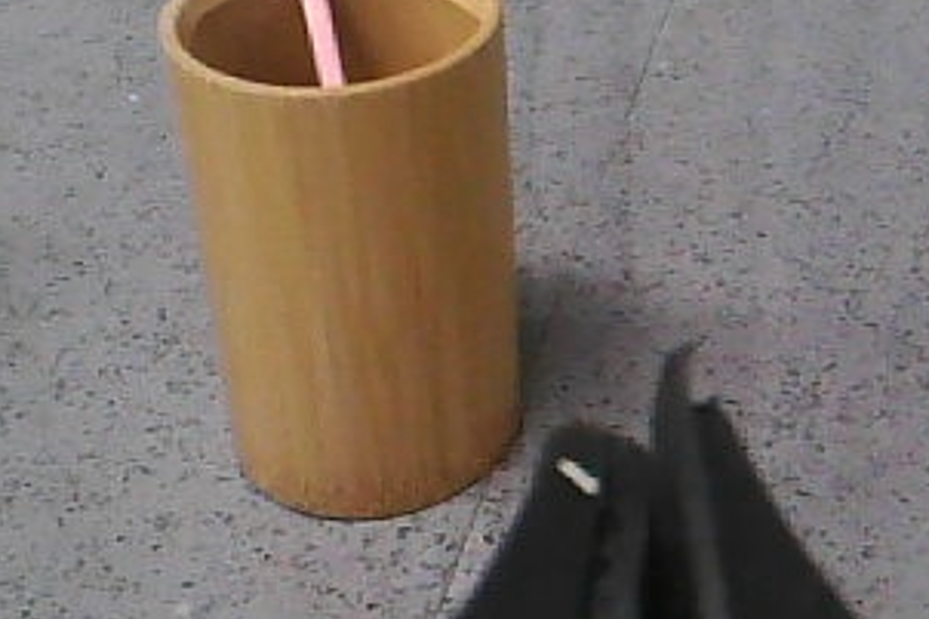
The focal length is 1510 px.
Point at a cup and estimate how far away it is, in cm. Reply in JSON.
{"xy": [355, 204], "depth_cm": 34.6}
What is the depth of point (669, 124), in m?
0.571
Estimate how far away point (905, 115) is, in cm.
57.3
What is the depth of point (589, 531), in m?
0.094
